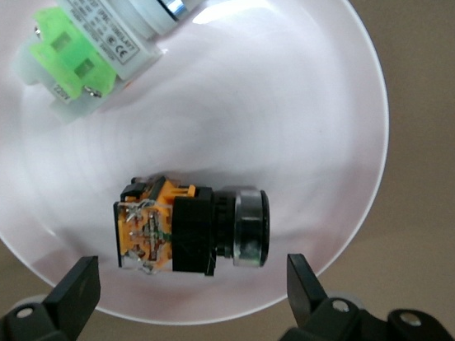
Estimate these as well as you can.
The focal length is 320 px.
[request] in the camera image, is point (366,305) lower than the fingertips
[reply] yes
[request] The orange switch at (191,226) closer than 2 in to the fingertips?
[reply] yes
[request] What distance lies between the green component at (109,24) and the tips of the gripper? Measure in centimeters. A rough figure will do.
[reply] 12 cm
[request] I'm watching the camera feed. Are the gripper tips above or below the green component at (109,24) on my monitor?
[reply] below
